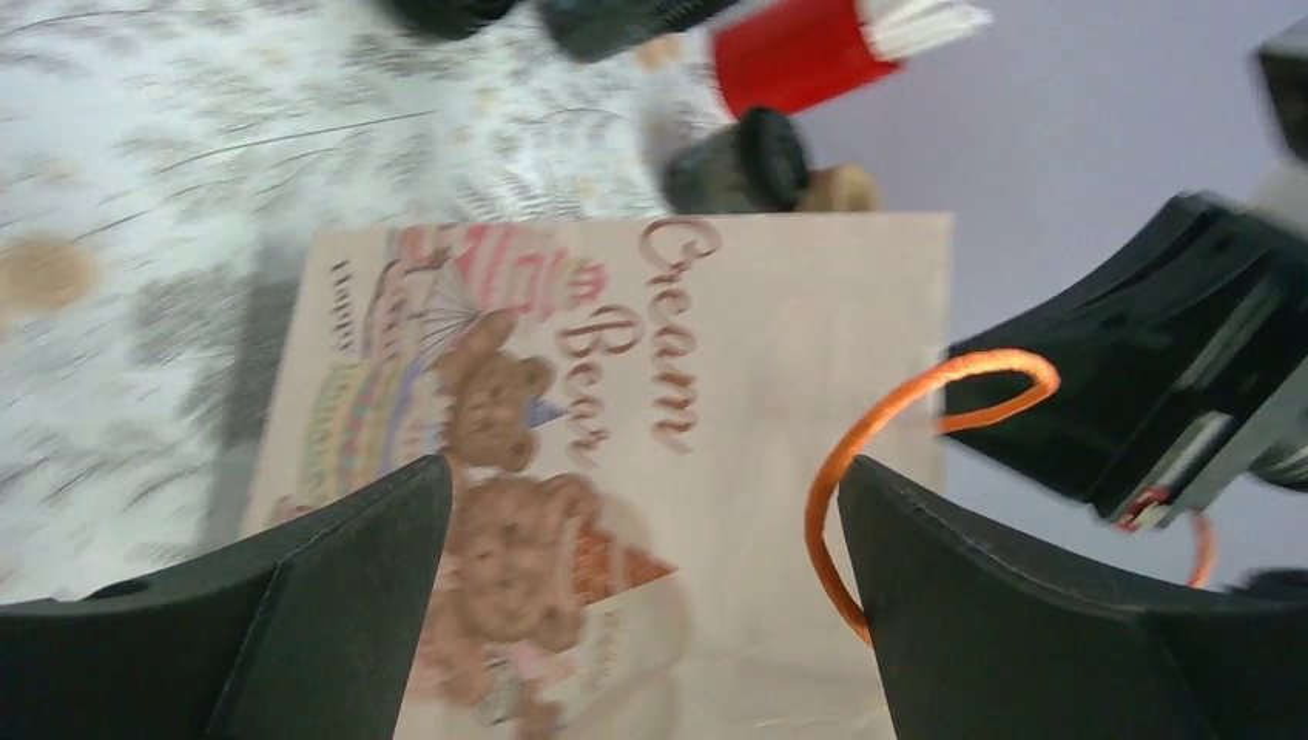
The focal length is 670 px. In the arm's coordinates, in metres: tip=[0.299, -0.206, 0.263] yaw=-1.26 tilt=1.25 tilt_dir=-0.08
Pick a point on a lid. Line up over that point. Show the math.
Lid: at (770, 145)
Where the gripper would land: (247, 484)
Error right in the image ≈ 0.292 m
Error up in the image ≈ 0.261 m
Image right, in the arm's axes = (cos(yaw), sin(yaw)) = (cos(-1.26), sin(-1.26)) = (0.306, -0.952)
Image up, in the arm's axes = (-sin(yaw), cos(yaw)) = (0.952, 0.306)
Move = error right × image right + error up × image up = 0.292 × (0.306, -0.952) + 0.261 × (0.952, 0.306) = (0.338, -0.198) m
Target = tip + move = (0.299, -0.206) + (0.338, -0.198) = (0.637, -0.404) m
Distance to move = √(0.338² + (-0.198)²) = 0.392 m
Lined up before moving (within 0.02 m)? 0.392 ≥ 0.02, so no
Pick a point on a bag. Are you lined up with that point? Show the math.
Bag: at (633, 366)
Where the gripper would land: (247, 484)
Error right in the image ≈ 0.052 m
Error up in the image ≈ 0.038 m
Image right, in the arm's axes = (cos(yaw), sin(yaw)) = (cos(-1.26), sin(-1.26)) = (0.306, -0.952)
Image up, in the arm's axes = (-sin(yaw), cos(yaw)) = (0.952, 0.306)
Move = error right × image right + error up × image up = 0.052 × (0.306, -0.952) + 0.038 × (0.952, 0.306) = (0.052, -0.038) m
Target = tip + move = (0.299, -0.206) + (0.052, -0.038) = (0.351, -0.244) m
Distance to move = √(0.052² + (-0.038)²) = 0.064 m
Lined up (within 0.02 m)? 0.064 ≥ 0.02, so no
